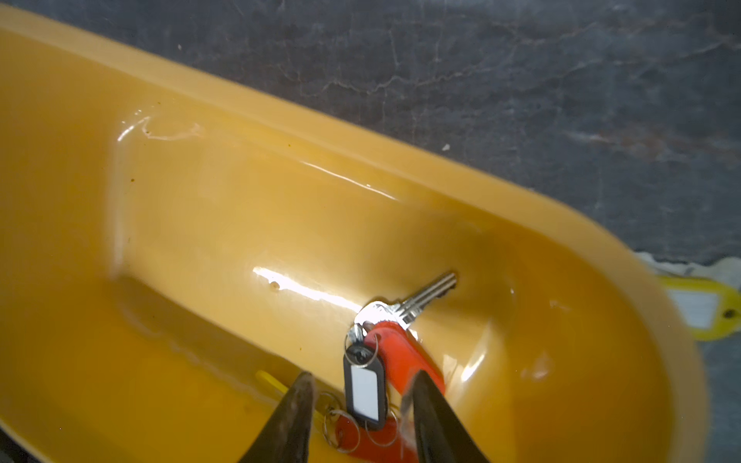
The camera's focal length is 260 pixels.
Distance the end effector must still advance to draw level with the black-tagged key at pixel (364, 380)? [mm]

22 millimeters

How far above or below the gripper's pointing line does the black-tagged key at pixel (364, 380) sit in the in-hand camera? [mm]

33 millimeters down

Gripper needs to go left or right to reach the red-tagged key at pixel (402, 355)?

right

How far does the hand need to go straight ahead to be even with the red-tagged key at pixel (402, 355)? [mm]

24 millimeters

